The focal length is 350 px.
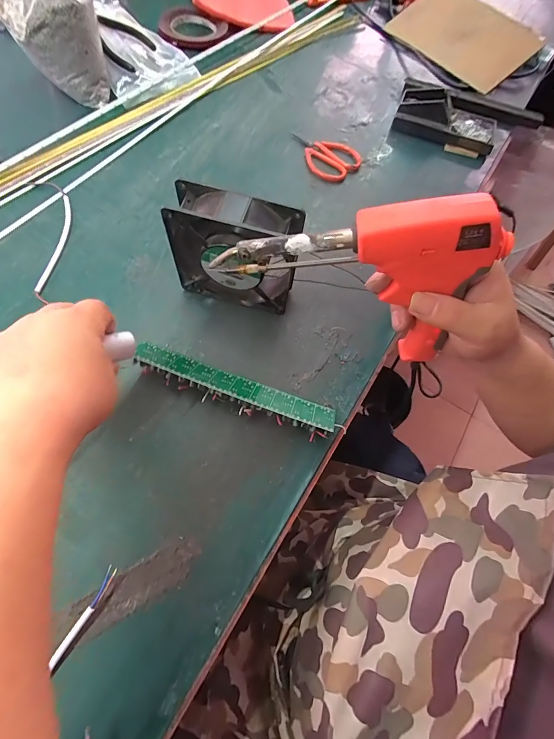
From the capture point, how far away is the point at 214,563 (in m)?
0.293

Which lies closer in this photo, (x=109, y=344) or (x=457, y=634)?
(x=457, y=634)

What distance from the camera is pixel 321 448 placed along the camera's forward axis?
338 mm

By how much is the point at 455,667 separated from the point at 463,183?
622mm

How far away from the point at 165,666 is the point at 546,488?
0.299 m

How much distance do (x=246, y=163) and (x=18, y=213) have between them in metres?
0.299

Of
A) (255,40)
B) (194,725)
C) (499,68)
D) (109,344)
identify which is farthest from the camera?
(499,68)

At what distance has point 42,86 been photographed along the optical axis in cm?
57.5

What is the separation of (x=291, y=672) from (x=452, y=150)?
2.265 feet

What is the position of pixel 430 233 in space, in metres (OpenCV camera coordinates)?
(0.092, -0.082, 0.212)

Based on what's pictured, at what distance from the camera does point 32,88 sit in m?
0.573

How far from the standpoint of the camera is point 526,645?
174mm

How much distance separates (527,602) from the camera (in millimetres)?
194

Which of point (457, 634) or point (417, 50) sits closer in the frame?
point (457, 634)

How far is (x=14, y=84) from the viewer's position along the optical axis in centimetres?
56.9

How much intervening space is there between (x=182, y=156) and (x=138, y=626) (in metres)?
0.548

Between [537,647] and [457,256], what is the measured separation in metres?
0.213

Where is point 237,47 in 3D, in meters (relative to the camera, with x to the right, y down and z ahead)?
(-0.069, -0.562, 0.617)

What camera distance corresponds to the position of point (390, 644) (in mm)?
240

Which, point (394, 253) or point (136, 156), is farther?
point (136, 156)

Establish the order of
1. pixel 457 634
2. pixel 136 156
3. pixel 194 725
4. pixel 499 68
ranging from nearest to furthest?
1. pixel 457 634
2. pixel 194 725
3. pixel 136 156
4. pixel 499 68

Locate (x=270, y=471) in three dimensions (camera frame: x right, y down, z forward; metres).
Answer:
(-0.006, 0.095, 0.330)

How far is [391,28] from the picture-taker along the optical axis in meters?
0.665
